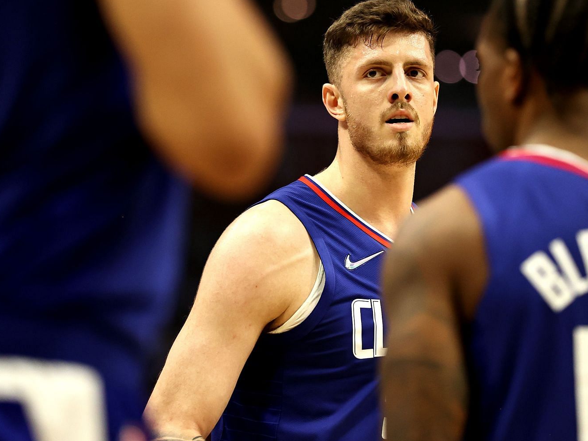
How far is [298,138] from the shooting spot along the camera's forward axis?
26886 mm

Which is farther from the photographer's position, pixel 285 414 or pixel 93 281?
pixel 285 414

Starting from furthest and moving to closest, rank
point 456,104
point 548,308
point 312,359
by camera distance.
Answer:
1. point 456,104
2. point 312,359
3. point 548,308

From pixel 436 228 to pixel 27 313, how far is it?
1.31 meters

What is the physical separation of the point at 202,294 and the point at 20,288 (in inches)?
139

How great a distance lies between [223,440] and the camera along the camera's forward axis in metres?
7.13

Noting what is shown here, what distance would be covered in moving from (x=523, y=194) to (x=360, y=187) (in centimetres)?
343

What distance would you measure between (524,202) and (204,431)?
2353mm

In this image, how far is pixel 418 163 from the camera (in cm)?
2736

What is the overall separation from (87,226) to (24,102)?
211 mm

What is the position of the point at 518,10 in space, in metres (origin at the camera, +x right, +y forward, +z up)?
(0.48, 4.39, 0.45)

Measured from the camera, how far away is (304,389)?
669cm

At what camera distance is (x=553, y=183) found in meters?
4.21

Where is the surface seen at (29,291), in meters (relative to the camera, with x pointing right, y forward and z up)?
(-0.39, 3.04, -0.11)

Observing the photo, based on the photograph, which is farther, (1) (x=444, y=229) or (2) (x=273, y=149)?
(1) (x=444, y=229)

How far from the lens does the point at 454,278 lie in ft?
13.6

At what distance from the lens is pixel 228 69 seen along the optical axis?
3.04 meters

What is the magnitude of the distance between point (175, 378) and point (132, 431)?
333 centimetres

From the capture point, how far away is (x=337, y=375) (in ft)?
22.0

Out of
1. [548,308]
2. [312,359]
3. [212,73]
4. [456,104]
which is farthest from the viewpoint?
[456,104]

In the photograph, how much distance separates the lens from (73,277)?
10.2ft

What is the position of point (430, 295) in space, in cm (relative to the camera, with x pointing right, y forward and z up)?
(27, 412, -15)

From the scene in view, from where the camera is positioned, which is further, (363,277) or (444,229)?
(363,277)
